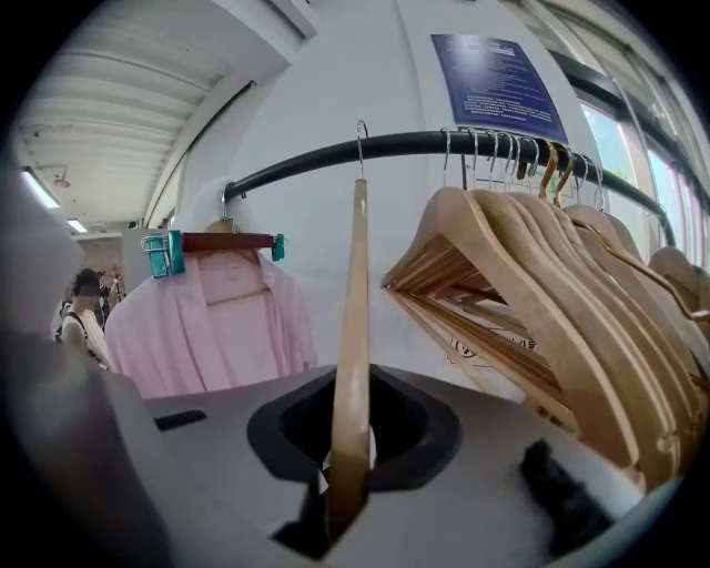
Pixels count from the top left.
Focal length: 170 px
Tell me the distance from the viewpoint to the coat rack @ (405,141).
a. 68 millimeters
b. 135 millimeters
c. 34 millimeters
b
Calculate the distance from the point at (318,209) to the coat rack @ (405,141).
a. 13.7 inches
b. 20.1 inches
a
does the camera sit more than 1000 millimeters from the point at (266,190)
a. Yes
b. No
b
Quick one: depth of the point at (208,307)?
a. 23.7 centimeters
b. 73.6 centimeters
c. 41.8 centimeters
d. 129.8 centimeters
a
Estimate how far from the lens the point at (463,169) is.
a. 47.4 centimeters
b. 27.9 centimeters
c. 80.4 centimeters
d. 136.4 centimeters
b
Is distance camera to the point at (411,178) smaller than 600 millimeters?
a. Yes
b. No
a
